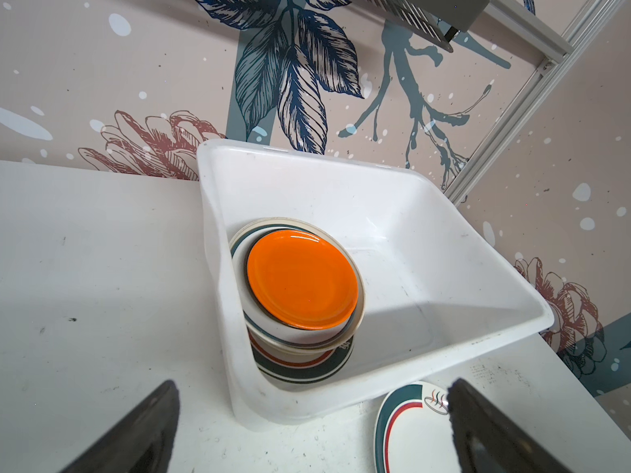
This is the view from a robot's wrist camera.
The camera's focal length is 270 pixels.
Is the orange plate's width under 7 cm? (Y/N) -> N
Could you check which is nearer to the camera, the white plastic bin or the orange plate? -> The orange plate
